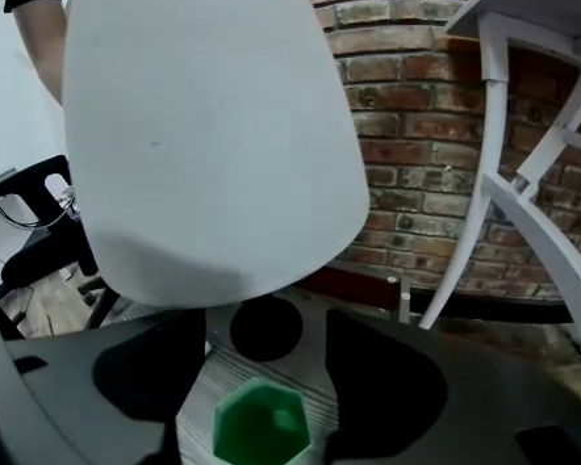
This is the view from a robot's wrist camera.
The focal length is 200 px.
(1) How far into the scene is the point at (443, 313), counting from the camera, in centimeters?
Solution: 55.8 centimeters
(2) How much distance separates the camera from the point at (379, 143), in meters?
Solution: 0.396 meters
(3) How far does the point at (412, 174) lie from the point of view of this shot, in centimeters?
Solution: 40.5 centimeters
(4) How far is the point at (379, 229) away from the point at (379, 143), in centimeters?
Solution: 22.0 centimeters
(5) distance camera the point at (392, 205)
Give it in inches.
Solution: 18.2 inches
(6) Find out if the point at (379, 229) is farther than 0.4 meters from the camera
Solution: yes
